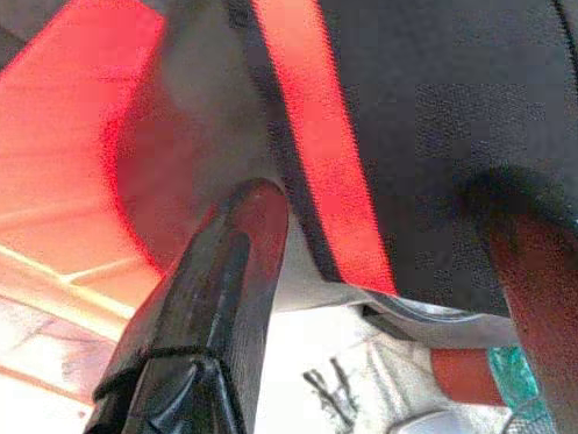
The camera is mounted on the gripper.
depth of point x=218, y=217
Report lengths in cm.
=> I'd estimate 8.0 cm.
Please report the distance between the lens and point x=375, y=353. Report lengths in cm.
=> I'd say 102.6 cm.
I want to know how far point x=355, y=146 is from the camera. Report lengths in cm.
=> About 11.0 cm.
